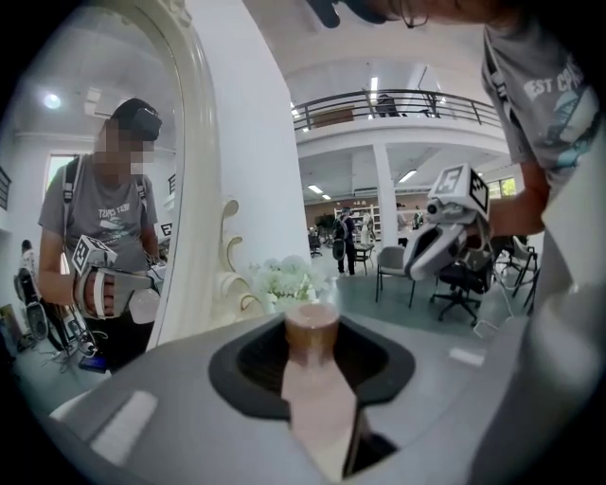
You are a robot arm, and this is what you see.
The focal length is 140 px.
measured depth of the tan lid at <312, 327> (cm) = 8.3
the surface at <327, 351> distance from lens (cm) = 8.9
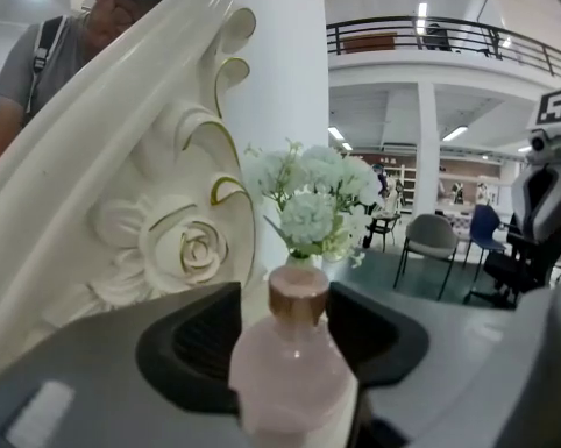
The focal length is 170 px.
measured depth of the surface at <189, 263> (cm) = 10.9
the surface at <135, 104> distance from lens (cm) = 6.4
